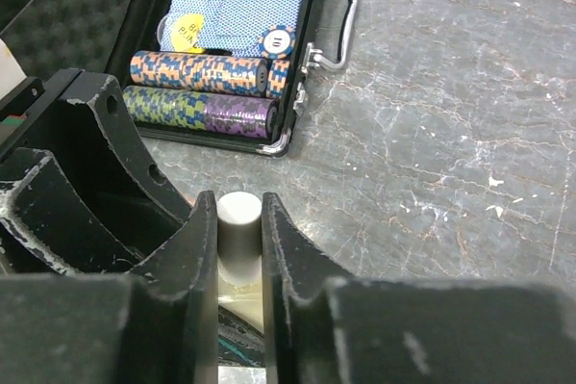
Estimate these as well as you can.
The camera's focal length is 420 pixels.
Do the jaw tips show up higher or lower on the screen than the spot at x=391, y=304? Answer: higher
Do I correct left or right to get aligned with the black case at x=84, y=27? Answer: left
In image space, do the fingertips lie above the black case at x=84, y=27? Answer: no
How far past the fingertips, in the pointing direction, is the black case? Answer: 32.2 centimeters
